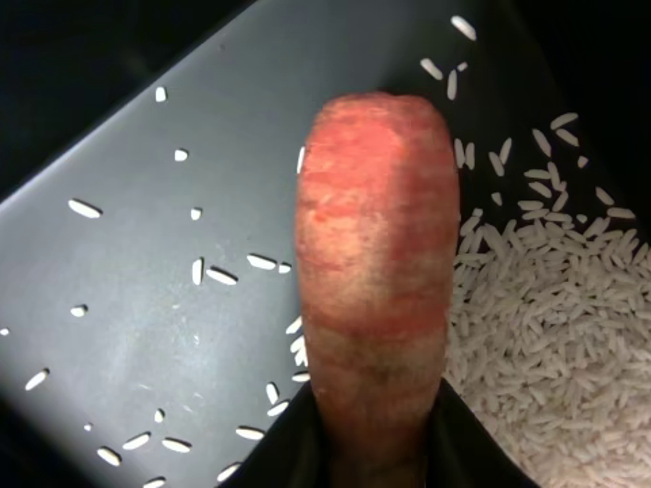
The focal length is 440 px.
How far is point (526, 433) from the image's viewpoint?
118mm

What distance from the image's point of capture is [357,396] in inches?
2.83

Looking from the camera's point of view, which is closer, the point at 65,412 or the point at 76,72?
the point at 76,72

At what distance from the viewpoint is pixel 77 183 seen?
4.28 inches

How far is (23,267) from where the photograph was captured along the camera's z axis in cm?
11.3

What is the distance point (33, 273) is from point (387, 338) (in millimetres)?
92

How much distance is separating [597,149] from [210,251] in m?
0.099

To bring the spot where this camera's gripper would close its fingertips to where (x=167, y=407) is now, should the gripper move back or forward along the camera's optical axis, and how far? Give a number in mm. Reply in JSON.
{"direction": "forward", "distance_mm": 25}

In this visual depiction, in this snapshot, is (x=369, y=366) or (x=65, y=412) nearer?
(x=369, y=366)

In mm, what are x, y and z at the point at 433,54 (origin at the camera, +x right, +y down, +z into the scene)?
(25, -44, 100)

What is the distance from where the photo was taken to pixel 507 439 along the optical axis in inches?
4.64

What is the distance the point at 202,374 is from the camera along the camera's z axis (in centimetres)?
11.7

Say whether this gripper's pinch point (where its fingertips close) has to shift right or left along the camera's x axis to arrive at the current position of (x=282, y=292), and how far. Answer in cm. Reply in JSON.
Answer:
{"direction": "left", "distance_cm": 1.9}

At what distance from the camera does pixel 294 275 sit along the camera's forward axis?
11.1 centimetres

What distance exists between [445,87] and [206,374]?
9.3cm

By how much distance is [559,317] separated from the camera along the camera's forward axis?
4.38 inches

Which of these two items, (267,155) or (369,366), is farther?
(267,155)

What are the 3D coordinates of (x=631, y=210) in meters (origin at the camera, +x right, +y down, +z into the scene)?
(0.079, -0.009, 0.105)

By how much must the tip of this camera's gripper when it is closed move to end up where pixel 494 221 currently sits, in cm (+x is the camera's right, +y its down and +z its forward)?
(3.4, -4.0, 1.2)

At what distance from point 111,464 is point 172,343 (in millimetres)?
39

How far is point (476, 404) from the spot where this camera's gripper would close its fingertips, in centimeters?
4.0

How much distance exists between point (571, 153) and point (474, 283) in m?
0.040

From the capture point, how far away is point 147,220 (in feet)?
0.360

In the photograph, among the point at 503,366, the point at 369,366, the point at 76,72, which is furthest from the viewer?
the point at 503,366

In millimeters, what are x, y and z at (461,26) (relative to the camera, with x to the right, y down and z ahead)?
(32, -50, 99)

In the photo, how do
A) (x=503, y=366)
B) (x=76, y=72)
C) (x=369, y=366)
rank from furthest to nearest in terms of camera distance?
(x=503, y=366) → (x=76, y=72) → (x=369, y=366)
